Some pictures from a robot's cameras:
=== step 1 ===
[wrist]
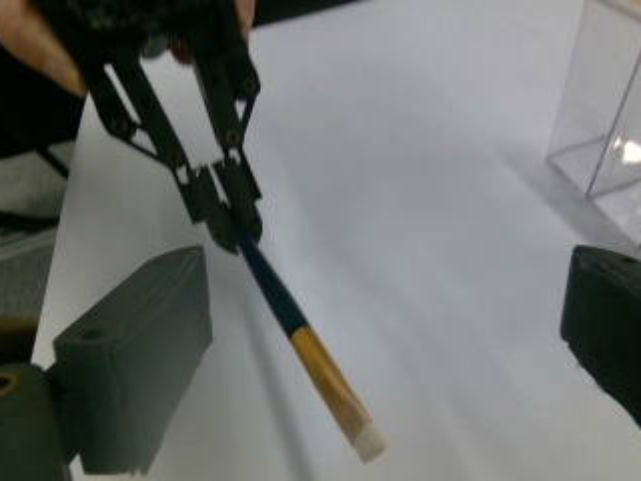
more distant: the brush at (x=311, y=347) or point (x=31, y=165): point (x=31, y=165)
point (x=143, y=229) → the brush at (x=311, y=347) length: 21.5 cm
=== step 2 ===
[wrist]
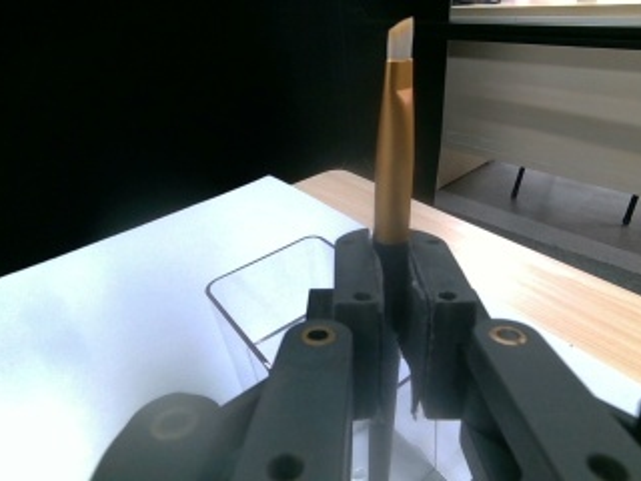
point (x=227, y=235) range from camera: 43.6 cm
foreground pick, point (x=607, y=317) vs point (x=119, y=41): point (x=607, y=317)
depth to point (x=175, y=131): 115.7 cm
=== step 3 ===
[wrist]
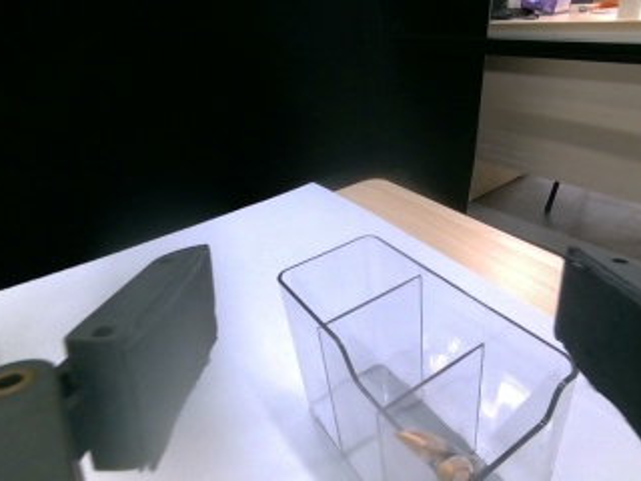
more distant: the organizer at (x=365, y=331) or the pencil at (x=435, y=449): the organizer
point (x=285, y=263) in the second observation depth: 21.0 cm
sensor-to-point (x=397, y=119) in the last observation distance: 143.3 cm
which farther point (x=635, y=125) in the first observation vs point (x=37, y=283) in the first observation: point (x=37, y=283) in the first observation
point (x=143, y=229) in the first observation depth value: 29.3 cm
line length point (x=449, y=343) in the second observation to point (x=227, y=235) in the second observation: 37.7 cm
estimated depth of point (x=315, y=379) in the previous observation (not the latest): 6.1 cm
